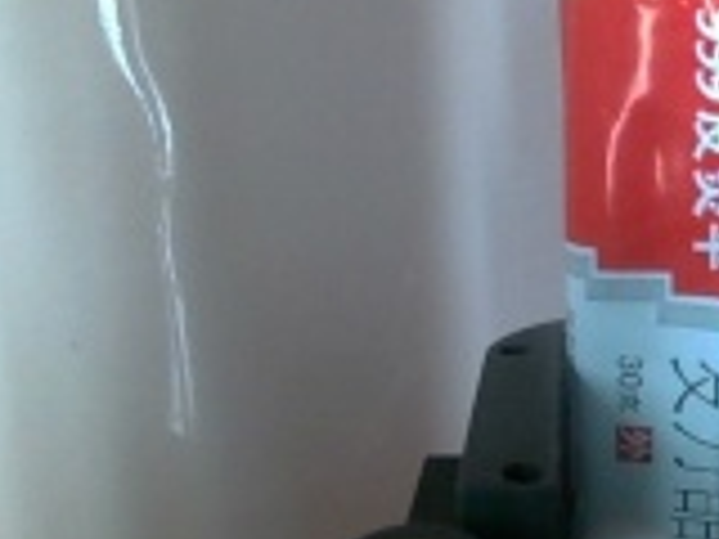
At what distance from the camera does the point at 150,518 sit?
0.16 metres

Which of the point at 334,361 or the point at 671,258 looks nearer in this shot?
the point at 671,258

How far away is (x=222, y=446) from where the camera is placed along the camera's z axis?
154 millimetres

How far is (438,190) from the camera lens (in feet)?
0.46

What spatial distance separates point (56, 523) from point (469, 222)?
0.08 metres

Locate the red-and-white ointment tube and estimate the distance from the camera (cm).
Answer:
[676, 231], 8.2 cm

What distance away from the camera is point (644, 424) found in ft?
0.28

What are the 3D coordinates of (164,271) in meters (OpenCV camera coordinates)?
(-0.027, 0.001, 0.151)

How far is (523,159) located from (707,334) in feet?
0.19

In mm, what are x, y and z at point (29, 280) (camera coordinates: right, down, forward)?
(-46, 2, 156)

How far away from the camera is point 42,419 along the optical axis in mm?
160

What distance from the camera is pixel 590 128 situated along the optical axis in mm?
85

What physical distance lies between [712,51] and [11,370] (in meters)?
0.12

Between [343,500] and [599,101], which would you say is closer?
[599,101]

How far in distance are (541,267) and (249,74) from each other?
0.05 meters

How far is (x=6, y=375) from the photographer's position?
15.9cm

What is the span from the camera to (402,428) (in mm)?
148
